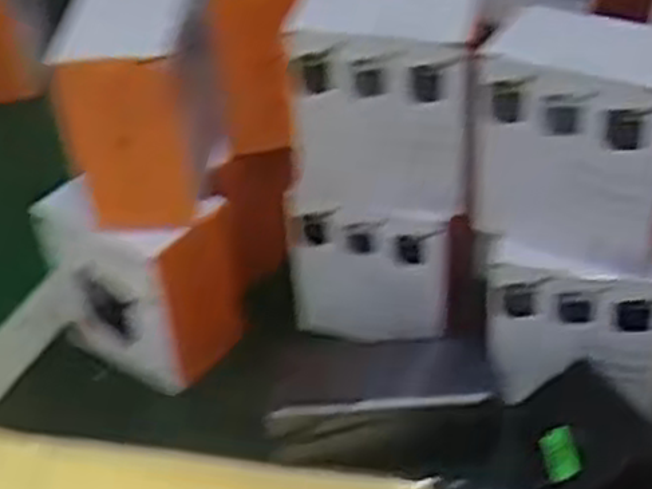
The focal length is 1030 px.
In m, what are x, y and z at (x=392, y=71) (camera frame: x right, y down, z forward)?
(0.035, -0.091, 0.542)

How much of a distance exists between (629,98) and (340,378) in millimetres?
268

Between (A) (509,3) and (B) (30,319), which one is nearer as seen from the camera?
(A) (509,3)

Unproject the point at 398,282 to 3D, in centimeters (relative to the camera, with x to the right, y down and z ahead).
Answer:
(4.4, 2.3, 62.6)

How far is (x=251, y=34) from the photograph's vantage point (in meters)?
0.599

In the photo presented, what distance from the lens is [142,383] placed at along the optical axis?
2.240 ft

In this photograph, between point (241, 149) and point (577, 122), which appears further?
point (241, 149)

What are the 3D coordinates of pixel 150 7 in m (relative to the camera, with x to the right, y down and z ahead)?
(-0.104, -0.141, 0.609)

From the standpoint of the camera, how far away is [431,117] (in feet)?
1.811

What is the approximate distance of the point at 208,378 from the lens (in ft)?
2.205

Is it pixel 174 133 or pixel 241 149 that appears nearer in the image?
pixel 174 133

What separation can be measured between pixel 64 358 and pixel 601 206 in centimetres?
35.9

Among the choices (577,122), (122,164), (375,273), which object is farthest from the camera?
(375,273)

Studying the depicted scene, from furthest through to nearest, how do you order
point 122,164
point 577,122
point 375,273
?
point 375,273, point 122,164, point 577,122

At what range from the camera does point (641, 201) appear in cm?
52.0

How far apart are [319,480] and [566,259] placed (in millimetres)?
184

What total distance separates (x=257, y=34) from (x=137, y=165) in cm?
10.7

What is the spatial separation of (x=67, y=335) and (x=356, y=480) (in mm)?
222

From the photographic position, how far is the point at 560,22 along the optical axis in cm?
52.9

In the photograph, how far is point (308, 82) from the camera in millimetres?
562

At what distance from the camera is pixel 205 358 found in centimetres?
64.9

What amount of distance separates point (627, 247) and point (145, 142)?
0.868ft

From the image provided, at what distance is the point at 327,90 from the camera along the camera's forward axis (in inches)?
22.12
